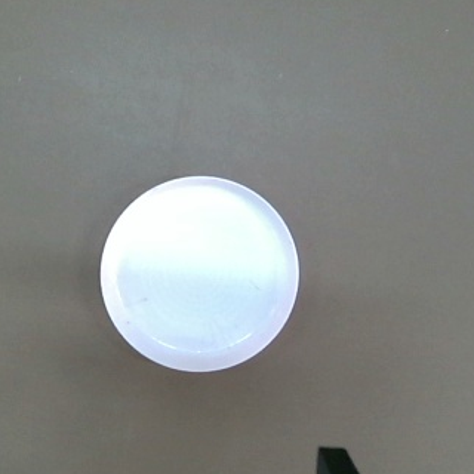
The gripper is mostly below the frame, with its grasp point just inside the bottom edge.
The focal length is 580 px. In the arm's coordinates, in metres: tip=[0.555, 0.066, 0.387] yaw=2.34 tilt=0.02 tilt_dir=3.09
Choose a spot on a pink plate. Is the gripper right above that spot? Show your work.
Pink plate: pixel (200, 271)
Going straight down, the gripper lands at: (171, 273)
Error right in the picture ≈ 0.027 m
Error up in the picture ≈ 0.000 m
Picture right, in the arm's axes = (cos(yaw), sin(yaw)) = (cos(2.34), sin(2.34)) = (-0.696, 0.718)
Picture up, in the arm's axes = (-sin(yaw), cos(yaw)) = (-0.718, -0.696)
Move = error right × picture right + error up × picture up = 0.027 × (-0.696, 0.718) + 0.000 × (-0.718, -0.696) = (-0.019, 0.019) m
Target = tip + move = (0.555, 0.066) + (-0.019, 0.019) = (0.536, 0.085) m
Distance to move = √((-0.019)² + 0.019²) = 0.027 m
Lined up (within 0.02 m)? 0.027 ≥ 0.02, so no
